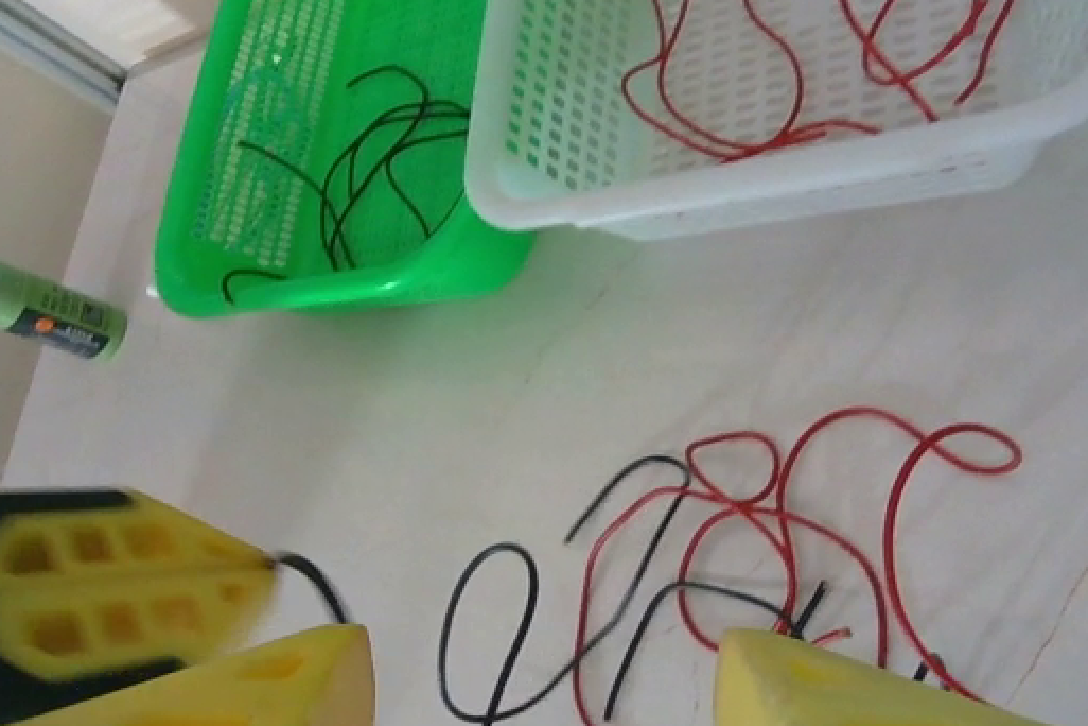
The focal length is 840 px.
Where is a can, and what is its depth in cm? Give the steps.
Location: (15, 302)
Edges: (35, 338), (56, 282)
Span in the image = sqrt((56 - 35)^2 + (338 - 282)^2) = 60 px
Actual span: about 4.7 cm
Distance = focal length * actual span / span in the image = 840 * 4.7 / 60 = 65.8 cm
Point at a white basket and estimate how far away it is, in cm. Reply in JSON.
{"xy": [558, 149], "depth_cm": 42.4}
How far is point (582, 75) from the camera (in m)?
0.446
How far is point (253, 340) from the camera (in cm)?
60.8
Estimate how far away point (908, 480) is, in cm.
34.5
